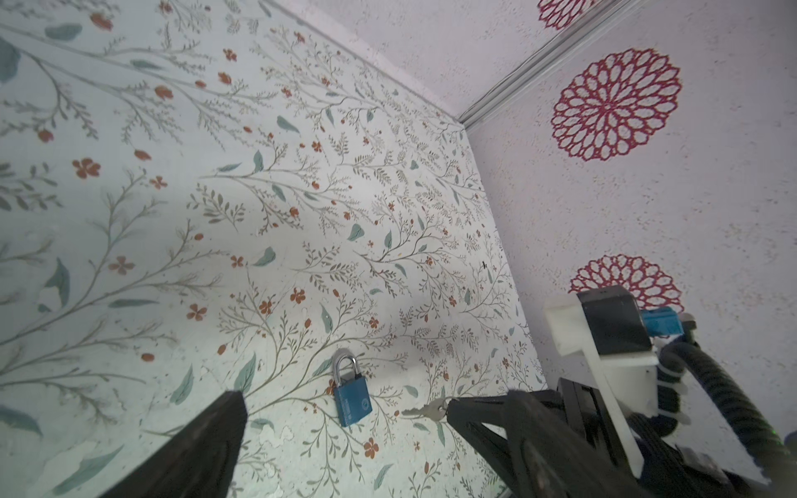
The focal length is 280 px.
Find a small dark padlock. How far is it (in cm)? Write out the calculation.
Location: (353, 400)
Endpoints: (334, 393), (366, 385)
Size in the image = √((366 - 334)² + (393 - 385)²) = 33 px
Real size ≈ 3.6 cm
Distance from the camera = focal length · real size / size in the image = 280 · 3.6 / 33 = 30.5 cm
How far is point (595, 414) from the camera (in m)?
0.190
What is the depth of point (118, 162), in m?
0.237
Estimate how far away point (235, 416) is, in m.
0.092
